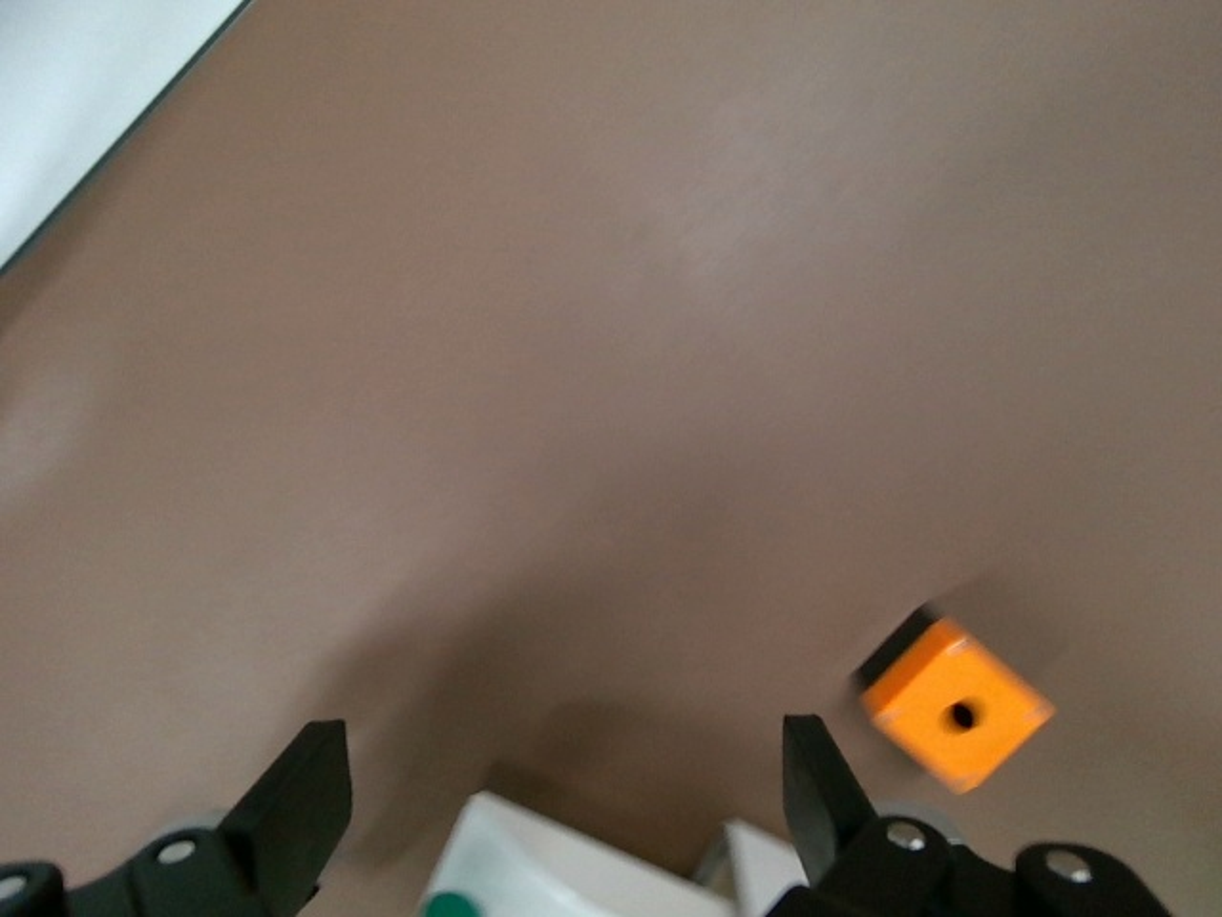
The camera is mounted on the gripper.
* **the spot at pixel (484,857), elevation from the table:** 0.094 m
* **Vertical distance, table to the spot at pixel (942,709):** 0.059 m
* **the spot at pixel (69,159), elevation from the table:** 0.023 m
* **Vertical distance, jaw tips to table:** 0.351 m
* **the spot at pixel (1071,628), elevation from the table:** 0.000 m
